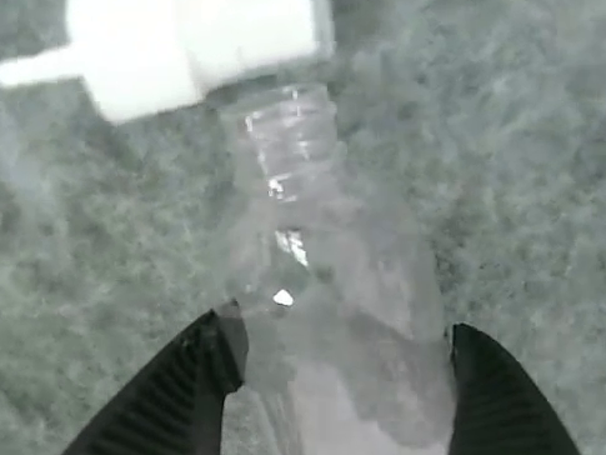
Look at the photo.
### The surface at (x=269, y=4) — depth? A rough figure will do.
From the lens, the surface at (x=269, y=4) is about 106 millimetres away.

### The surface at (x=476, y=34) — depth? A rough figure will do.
From the lens, the surface at (x=476, y=34) is about 116 millimetres away.

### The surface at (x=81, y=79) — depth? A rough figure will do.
From the lens, the surface at (x=81, y=79) is about 122 millimetres away.

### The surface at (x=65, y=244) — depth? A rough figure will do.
From the lens, the surface at (x=65, y=244) is about 136 millimetres away.

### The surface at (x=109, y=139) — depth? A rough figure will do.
From the lens, the surface at (x=109, y=139) is about 127 millimetres away.

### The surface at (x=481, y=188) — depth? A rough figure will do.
From the lens, the surface at (x=481, y=188) is about 127 millimetres away.

